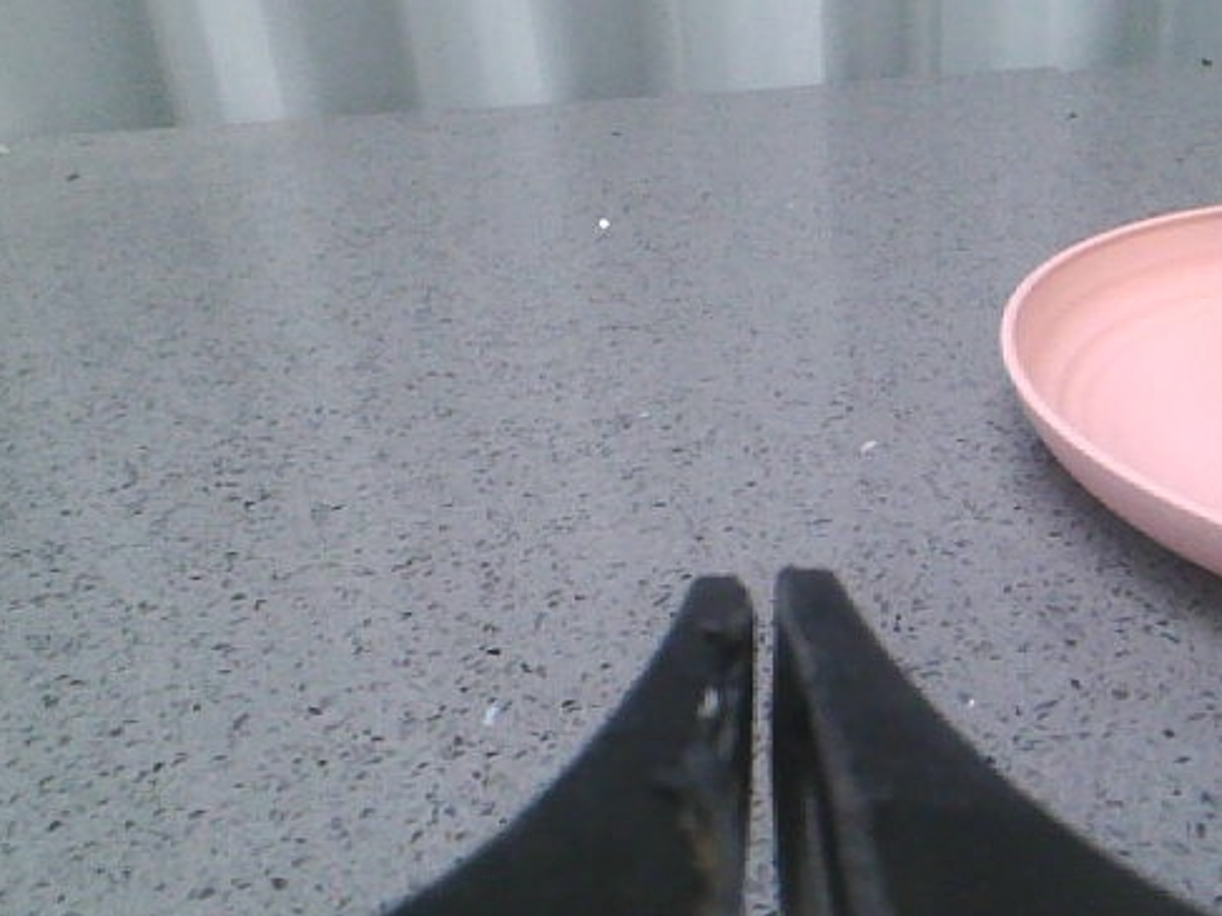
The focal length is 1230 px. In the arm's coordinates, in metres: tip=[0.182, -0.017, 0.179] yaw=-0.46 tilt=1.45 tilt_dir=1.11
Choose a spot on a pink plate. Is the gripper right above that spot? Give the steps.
Pink plate: pixel (1158, 382)
Where the gripper would land: below the image
Error right in the image ≈ 0.108 m
Error up in the image ≈ 0.195 m
Image right, in the arm's axes = (cos(yaw), sin(yaw)) = (cos(-0.46), sin(-0.46)) = (0.896, -0.444)
Image up, in the arm's axes = (-sin(yaw), cos(yaw)) = (0.444, 0.896)
Move = error right · image right + error up · image up = 0.108 · (0.896, -0.444) + 0.195 · (0.444, 0.896) = (0.183, 0.127) m
New position = tip + move = (0.182, -0.017) + (0.183, 0.127) = (0.365, 0.110) m
Distance to move = √(0.183² + 0.127²) = 0.223 m
Lined up (within 0.02 m)? 0.223 ≥ 0.02, so no
